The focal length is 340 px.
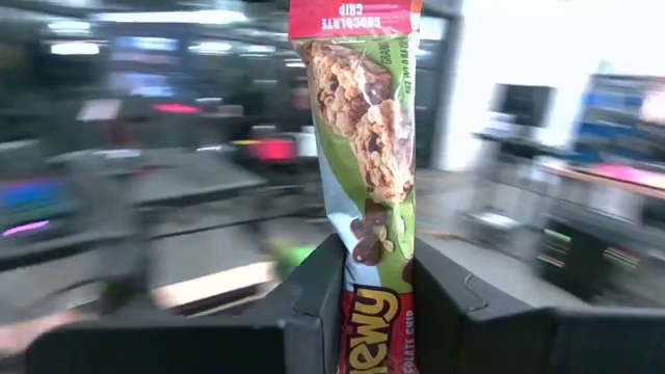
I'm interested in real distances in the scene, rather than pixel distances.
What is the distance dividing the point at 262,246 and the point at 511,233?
81.48 inches

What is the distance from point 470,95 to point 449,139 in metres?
0.499

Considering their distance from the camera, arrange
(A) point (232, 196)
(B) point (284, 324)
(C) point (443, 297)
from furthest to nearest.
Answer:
1. (A) point (232, 196)
2. (C) point (443, 297)
3. (B) point (284, 324)

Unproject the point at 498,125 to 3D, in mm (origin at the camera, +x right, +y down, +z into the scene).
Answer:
(1407, -551, 2918)

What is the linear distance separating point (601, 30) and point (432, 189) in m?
2.056

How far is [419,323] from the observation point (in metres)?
0.081

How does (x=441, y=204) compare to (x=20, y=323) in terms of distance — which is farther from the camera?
(x=441, y=204)

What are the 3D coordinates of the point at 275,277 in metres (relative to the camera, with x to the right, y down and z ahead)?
(-0.121, 0.176, 0.661)

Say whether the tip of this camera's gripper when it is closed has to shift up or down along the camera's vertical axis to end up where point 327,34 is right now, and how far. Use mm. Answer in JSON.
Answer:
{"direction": "up", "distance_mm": 66}

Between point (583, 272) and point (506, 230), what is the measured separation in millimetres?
678

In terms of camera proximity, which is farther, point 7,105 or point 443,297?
point 7,105

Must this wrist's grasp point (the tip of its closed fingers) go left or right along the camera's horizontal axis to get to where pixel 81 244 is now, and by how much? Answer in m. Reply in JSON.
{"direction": "left", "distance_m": 0.666}

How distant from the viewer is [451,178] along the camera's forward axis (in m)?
3.821

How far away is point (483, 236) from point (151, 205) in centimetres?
269.7

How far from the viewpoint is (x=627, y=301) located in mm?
2043

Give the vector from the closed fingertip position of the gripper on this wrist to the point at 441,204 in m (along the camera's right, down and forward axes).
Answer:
(1.120, 0.154, 3.542)

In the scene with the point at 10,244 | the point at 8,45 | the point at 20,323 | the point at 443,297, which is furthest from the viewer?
the point at 8,45

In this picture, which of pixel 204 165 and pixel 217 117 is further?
pixel 217 117

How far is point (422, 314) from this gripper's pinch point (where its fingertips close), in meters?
0.034

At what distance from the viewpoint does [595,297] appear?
2.148m

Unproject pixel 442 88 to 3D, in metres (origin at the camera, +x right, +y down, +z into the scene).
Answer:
(1.139, -1.080, 3.634)

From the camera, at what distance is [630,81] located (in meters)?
2.558

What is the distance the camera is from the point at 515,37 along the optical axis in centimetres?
316.1

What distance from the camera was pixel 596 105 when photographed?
8.789 feet

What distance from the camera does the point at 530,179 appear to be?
2783 mm

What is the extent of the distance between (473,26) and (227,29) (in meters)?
2.417

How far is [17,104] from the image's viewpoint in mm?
2378
